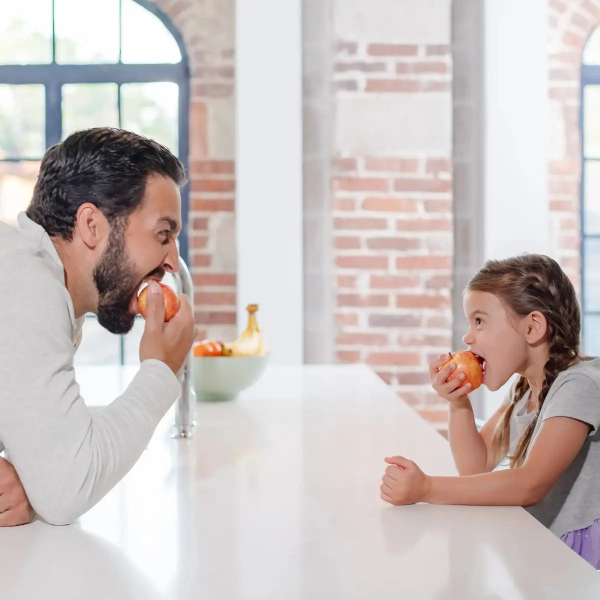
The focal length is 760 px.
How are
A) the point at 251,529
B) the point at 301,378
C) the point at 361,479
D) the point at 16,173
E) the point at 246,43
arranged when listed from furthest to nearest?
the point at 16,173
the point at 246,43
the point at 301,378
the point at 361,479
the point at 251,529

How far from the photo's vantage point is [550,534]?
0.83 metres

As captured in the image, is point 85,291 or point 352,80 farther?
point 352,80

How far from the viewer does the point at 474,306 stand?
1401 millimetres

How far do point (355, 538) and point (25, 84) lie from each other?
3.44 m

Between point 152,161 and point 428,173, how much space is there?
2.26 metres

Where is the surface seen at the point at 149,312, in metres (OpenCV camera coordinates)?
(-0.21, 0.02, 1.06)

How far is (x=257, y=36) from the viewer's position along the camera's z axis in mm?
3094

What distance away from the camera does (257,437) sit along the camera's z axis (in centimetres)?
137

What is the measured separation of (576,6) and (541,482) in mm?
3281

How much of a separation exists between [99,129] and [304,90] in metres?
2.22

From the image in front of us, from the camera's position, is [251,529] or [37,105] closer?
[251,529]

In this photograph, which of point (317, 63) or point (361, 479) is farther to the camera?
point (317, 63)

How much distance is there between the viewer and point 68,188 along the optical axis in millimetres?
1067

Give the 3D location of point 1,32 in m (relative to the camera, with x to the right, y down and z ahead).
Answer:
(-1.44, -1.29, 3.68)

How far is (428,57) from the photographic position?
10.5 feet

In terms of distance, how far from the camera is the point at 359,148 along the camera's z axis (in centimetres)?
318

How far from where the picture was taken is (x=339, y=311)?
127 inches

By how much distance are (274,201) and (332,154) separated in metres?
0.33

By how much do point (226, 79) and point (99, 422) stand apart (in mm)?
2955

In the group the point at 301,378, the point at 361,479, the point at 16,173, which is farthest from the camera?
the point at 16,173

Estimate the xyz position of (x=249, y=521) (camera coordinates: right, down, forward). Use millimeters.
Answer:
(-60, 259, 892)

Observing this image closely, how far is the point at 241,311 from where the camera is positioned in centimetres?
318
